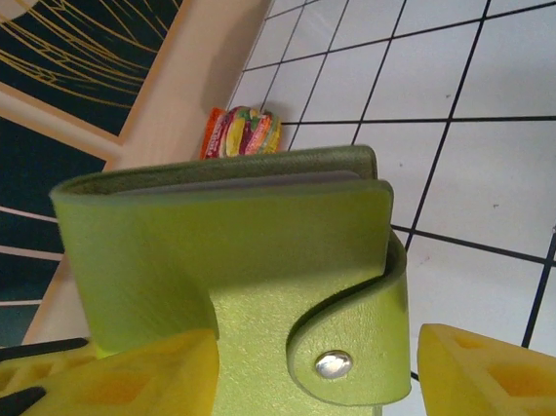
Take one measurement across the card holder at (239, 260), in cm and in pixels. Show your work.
Real size ~ 8.0 cm
Opposite edges: (87, 318), (406, 284)
Size in the image = sqrt((406 - 87)**2 + (318 - 284)**2) = 321 px
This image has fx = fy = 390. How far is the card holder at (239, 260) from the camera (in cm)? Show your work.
Distance = focal length * real size / size in the image = 390 * 8.0 / 321 = 9.7 cm
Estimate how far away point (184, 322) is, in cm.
9.5
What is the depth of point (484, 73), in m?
0.315
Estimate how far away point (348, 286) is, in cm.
9.7
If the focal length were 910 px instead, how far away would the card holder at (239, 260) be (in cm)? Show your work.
Distance = focal length * real size / size in the image = 910 * 8.0 / 321 = 22.7 cm
